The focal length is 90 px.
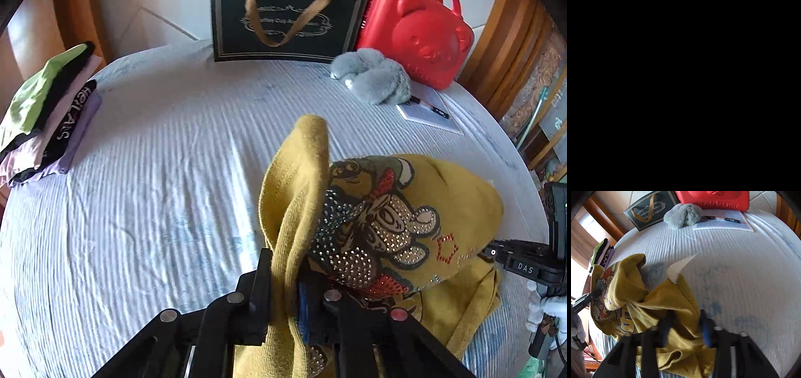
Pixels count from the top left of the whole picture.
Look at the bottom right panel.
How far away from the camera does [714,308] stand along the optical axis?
15.6 cm

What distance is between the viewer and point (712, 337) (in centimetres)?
6.6

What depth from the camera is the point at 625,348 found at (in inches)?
1.79

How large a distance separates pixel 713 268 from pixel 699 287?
5.4 cm

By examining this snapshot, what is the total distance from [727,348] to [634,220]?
23.26 inches

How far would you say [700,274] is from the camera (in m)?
0.192

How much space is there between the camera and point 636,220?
32.0 centimetres

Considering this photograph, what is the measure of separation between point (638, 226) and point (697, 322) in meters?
0.553

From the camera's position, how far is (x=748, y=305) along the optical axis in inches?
5.44

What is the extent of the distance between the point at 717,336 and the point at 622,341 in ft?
0.277

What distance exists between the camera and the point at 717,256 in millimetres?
199

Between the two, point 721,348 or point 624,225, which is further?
point 624,225

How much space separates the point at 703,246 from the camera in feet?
0.727

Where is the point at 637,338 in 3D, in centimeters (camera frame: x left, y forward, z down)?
(4.5, 6.4, 4.6)

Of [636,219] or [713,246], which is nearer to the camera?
[713,246]

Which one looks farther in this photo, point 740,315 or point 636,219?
point 636,219

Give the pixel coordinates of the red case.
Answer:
(713, 198)

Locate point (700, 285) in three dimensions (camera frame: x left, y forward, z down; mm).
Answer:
(-30, 181, -5)
